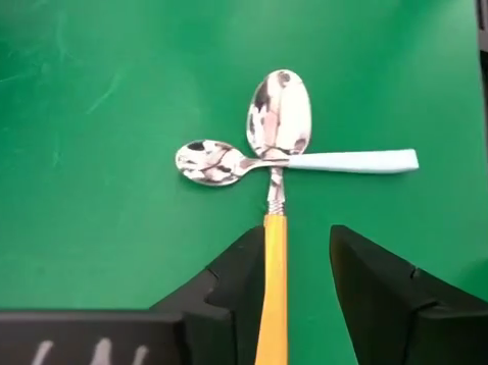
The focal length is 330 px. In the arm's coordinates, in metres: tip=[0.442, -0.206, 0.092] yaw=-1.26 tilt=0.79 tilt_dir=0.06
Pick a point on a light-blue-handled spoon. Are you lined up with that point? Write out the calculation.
Light-blue-handled spoon: at (346, 161)
Going straight down, the gripper lands at: (248, 279)
Offset right in the image: about 0.060 m
Offset up in the image: about 0.074 m
Image right, in the arm's axes = (cos(yaw), sin(yaw)) = (cos(-1.26), sin(-1.26)) = (0.306, -0.952)
Image up, in the arm's axes = (-sin(yaw), cos(yaw)) = (0.952, 0.306)
Move = offset right * image right + offset up * image up = 0.060 * (0.306, -0.952) + 0.074 * (0.952, 0.306) = (0.089, -0.034) m
New position = tip + move = (0.442, -0.206) + (0.089, -0.034) = (0.531, -0.240) m
Distance to move = sqrt(0.089^2 + (-0.034)^2) = 0.095 m
Lined up (within 0.02 m)? 0.095 >= 0.02, so no
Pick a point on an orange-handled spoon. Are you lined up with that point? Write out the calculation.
Orange-handled spoon: at (277, 184)
Going straight down, the gripper lands at: (248, 279)
Offset right in the image: about 0.015 m
Offset up in the image: about 0.057 m
Image right, in the arm's axes = (cos(yaw), sin(yaw)) = (cos(-1.26), sin(-1.26)) = (0.306, -0.952)
Image up, in the arm's axes = (-sin(yaw), cos(yaw)) = (0.952, 0.306)
Move = offset right * image right + offset up * image up = 0.015 * (0.306, -0.952) + 0.057 * (0.952, 0.306) = (0.059, 0.003) m
New position = tip + move = (0.442, -0.206) + (0.059, 0.003) = (0.501, -0.203) m
Distance to move = sqrt(0.059^2 + 0.003^2) = 0.059 m
Lined up (within 0.02 m)? 0.059 >= 0.02, so no
